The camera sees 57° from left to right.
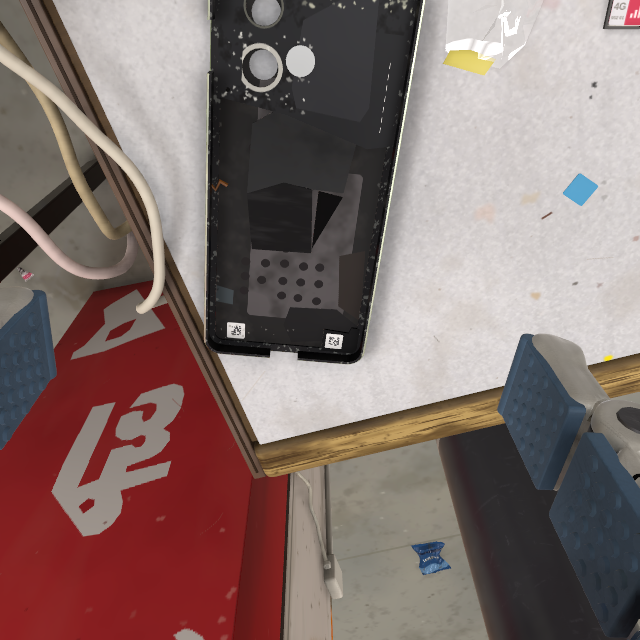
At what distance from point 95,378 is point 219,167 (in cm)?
64.0

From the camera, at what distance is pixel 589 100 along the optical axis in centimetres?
23.6

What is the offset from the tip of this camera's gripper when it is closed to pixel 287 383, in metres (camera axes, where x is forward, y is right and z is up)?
(0.164, -0.009, -0.025)

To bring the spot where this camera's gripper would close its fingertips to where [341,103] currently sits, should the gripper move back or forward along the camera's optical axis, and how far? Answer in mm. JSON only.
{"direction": "forward", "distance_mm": 93}

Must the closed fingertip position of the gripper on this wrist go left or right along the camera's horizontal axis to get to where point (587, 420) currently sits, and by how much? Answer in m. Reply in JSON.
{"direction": "right", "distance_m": 0.060}

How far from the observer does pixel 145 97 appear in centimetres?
23.3

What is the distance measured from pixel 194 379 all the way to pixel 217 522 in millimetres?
250

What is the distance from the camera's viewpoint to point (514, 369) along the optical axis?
0.14 metres

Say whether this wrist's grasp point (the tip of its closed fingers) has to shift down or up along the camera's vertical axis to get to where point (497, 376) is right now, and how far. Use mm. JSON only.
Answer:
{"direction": "down", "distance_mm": 22}

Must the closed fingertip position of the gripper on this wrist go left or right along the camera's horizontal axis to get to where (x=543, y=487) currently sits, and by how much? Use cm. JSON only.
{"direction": "right", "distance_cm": 5.4}

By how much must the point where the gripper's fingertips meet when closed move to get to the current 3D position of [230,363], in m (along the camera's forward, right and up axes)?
(0.157, -0.037, -0.014)

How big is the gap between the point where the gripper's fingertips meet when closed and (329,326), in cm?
14.6

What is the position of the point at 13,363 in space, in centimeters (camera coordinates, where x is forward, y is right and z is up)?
(11.8, -6.1, -0.9)

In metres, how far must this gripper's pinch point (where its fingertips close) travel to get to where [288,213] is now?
0.13

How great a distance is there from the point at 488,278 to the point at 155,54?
0.556 feet

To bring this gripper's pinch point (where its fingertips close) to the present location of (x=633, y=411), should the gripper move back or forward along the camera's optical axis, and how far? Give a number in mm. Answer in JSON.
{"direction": "back", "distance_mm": 28}

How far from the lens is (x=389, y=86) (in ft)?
0.76

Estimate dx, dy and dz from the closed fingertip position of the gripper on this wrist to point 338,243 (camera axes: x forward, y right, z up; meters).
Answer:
(0.124, 0.016, 0.041)

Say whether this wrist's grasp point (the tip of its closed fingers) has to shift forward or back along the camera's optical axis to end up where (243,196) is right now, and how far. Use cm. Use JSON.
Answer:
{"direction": "forward", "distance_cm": 11.3}

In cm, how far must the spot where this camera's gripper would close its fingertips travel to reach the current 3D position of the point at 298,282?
13.6
